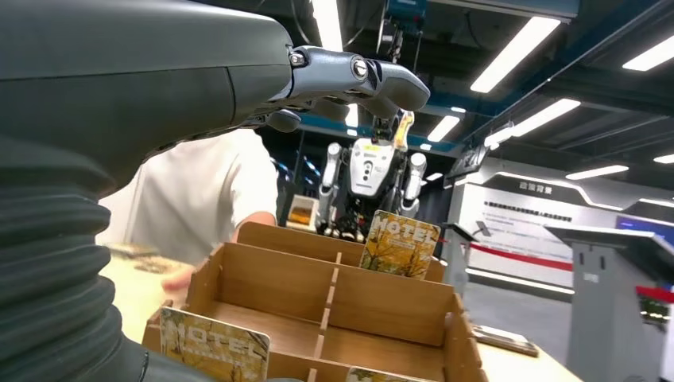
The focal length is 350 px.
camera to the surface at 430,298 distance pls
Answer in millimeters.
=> 304 millimeters.
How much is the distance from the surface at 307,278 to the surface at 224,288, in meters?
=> 0.08 meters.
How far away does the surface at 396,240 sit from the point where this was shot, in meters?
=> 0.30 meters.
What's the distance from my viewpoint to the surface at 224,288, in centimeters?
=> 32 centimeters.
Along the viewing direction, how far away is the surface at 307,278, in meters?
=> 0.31 meters.
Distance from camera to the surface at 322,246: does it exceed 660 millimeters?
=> No.
